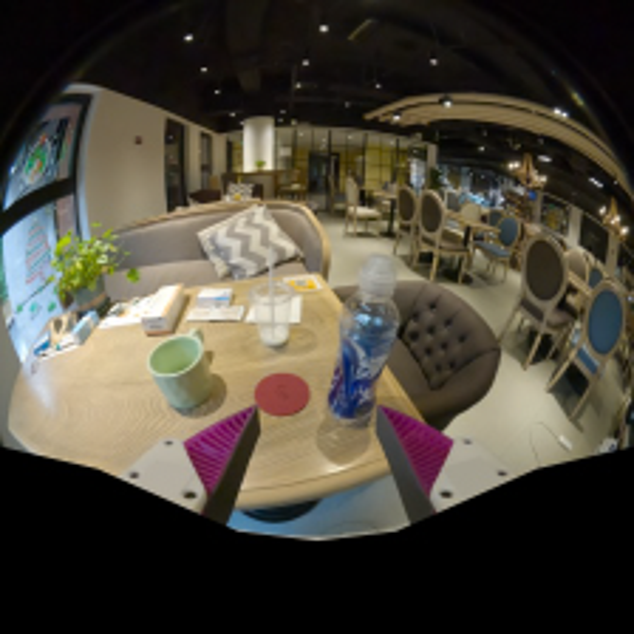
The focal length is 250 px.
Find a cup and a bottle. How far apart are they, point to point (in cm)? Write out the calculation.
Cup: pixel (179, 380), depth: about 30.8 cm
Bottle: pixel (369, 324), depth: about 25.2 cm
Offset in the image plane: about 26.7 cm
Depth offset = 30.8 - 25.2 = 5.6 cm
Straight-line distance = sqrt(offset in the image plane^2 + depth offset^2) = sqrt(26.7^2 + 5.6^2) = 27.3 cm
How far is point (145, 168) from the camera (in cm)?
203.9
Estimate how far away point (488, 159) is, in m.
4.260
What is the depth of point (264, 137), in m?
4.021
